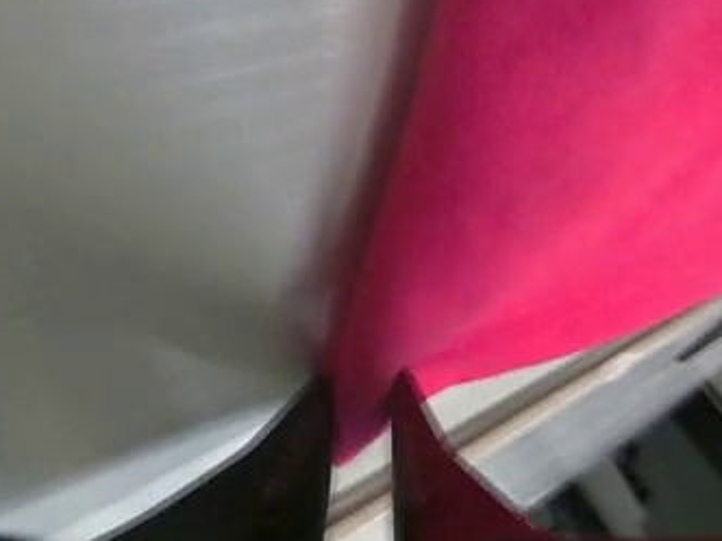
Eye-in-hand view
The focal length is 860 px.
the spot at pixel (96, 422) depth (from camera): 11.1 cm.
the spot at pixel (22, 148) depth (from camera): 6.4 cm.
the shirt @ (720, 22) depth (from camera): 11.3 cm.
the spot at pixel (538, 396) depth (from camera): 28.8 cm.
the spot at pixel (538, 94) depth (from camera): 10.3 cm.
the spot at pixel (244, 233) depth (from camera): 9.2 cm.
